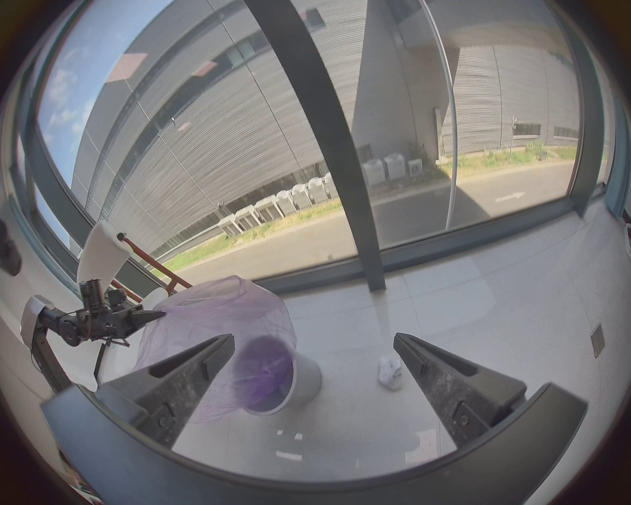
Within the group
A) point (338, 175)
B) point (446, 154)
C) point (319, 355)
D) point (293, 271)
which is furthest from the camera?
point (293, 271)

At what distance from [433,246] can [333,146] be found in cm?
58.2

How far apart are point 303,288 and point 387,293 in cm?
37.3

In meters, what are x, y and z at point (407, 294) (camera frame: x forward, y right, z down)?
(0.588, 0.350, 0.157)

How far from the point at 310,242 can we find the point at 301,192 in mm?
224

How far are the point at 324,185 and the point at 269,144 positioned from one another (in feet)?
0.69

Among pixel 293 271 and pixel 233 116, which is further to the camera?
pixel 293 271

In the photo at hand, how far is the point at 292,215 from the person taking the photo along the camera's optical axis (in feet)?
2.04

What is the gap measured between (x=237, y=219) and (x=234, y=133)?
0.33 m

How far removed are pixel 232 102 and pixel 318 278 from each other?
70.4 cm

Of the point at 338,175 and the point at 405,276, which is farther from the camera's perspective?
the point at 405,276

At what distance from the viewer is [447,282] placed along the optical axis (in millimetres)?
541

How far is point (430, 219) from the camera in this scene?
597mm

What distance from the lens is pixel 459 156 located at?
1.333 ft

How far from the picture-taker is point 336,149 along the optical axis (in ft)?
0.94

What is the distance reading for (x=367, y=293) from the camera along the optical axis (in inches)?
25.98

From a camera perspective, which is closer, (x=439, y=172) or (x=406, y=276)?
(x=439, y=172)

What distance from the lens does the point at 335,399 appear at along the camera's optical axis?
450mm

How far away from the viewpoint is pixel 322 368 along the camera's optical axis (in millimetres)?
537

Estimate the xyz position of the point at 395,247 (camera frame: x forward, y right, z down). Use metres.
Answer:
(0.691, 0.348, -0.021)

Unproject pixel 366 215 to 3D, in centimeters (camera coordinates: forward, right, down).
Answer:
(39.4, 12.5, -8.8)

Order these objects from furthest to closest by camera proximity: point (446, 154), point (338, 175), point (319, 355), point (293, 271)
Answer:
point (293, 271) > point (319, 355) > point (446, 154) > point (338, 175)

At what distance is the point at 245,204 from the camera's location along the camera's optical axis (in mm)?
600
